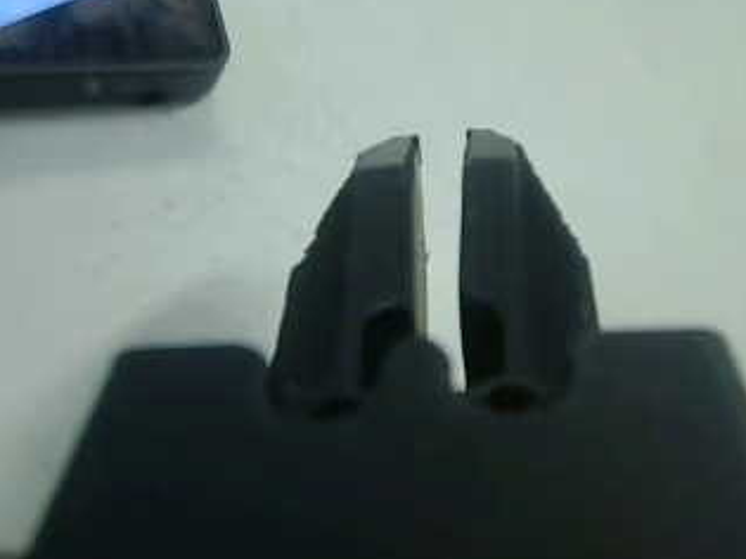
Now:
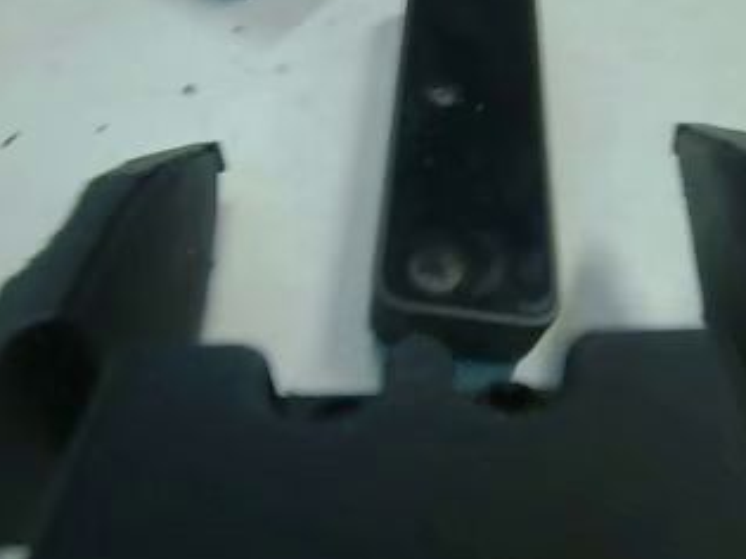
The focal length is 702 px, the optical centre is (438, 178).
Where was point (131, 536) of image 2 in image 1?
on the gripper
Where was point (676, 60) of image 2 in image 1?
out of view
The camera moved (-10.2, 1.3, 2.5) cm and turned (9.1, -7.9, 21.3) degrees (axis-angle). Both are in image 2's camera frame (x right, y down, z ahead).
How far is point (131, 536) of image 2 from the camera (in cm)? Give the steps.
In image 1: it moves with the camera, so can't triangulate
Depth ≈ 4.8 cm
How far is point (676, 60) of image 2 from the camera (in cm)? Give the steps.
In image 1: out of view, so can't triangulate
Depth ≈ 16.7 cm
